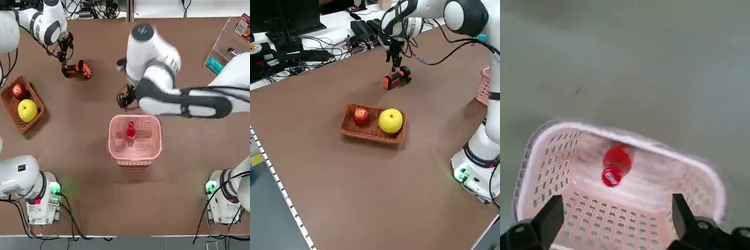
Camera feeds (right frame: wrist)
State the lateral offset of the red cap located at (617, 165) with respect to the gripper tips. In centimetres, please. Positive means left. 1.5
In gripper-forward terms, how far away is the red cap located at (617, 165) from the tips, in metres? 0.201
